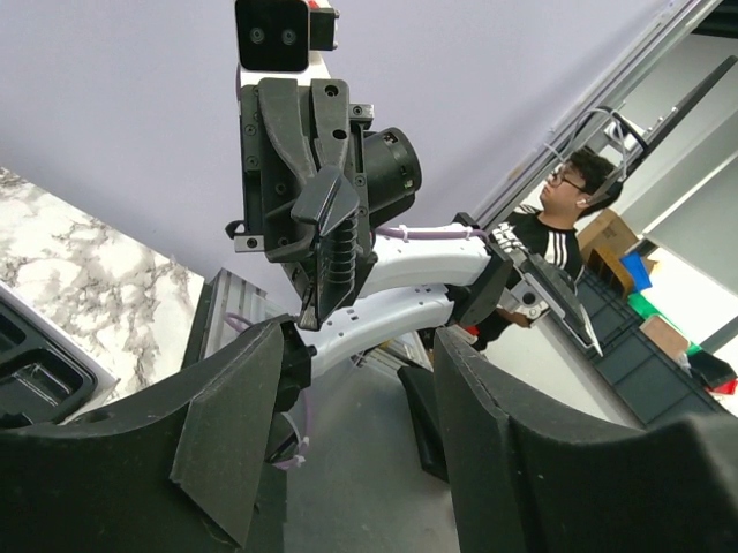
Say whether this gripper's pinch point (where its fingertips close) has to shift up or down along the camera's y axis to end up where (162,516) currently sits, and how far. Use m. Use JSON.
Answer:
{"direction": "down", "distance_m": 0.017}

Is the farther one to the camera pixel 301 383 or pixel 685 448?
pixel 301 383

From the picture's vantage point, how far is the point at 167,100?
0.622 metres

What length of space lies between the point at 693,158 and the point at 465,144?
257.3 cm

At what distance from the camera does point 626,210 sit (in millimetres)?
2739

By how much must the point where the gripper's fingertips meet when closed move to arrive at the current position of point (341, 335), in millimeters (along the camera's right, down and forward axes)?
(-27, 41, 357)

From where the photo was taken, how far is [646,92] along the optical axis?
9.023ft

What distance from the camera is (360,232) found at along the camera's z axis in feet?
0.854

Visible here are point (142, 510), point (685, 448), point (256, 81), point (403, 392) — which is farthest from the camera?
point (403, 392)

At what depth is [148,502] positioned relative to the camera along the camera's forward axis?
64mm

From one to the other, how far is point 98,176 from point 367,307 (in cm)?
45.3

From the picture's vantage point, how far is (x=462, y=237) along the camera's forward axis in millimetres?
517

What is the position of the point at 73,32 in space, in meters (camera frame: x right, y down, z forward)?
(-0.376, -0.314, 0.562)

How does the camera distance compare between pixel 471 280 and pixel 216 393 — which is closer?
pixel 216 393

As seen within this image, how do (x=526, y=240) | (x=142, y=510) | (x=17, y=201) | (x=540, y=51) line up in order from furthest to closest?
(x=526, y=240) → (x=540, y=51) → (x=17, y=201) → (x=142, y=510)

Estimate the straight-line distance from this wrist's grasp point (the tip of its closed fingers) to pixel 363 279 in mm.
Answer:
264

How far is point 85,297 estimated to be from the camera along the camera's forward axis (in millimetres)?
533

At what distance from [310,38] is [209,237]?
20.83 inches

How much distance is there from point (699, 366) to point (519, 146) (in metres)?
1.760

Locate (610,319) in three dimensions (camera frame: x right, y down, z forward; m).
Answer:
(1.243, 0.196, 2.339)

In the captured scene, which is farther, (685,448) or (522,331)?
(522,331)

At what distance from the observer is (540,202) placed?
5.455ft

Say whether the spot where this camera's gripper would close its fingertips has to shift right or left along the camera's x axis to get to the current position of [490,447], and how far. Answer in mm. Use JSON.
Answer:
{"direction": "right", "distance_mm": 26}

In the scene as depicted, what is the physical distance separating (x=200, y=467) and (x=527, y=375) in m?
2.711

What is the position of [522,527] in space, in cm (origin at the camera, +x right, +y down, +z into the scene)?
(2.2, 3.6, 6.5)

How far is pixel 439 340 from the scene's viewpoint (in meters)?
0.131

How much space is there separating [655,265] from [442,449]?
2.437m
